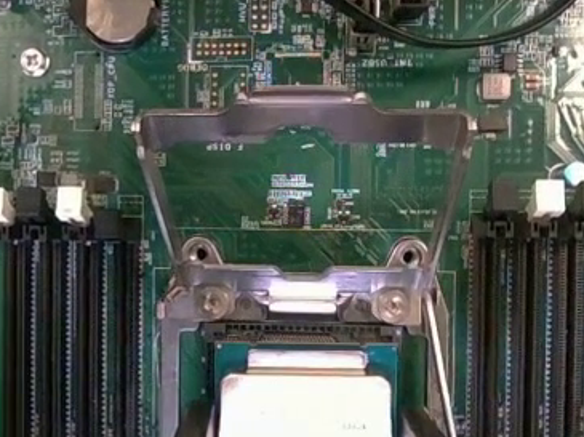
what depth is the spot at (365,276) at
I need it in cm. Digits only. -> 16.1
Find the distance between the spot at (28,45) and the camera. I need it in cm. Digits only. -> 17.3
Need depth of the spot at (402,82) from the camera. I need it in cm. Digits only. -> 17.0
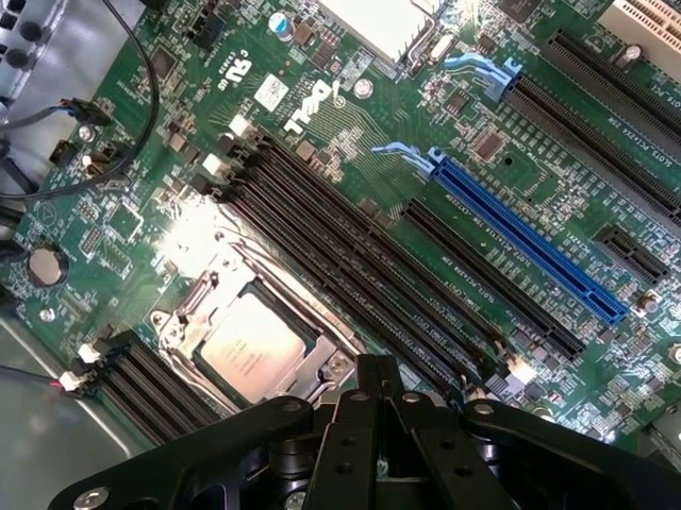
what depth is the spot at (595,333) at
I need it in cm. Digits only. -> 16.8
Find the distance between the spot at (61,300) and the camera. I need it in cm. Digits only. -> 22.7
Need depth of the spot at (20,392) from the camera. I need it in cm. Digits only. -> 20.5
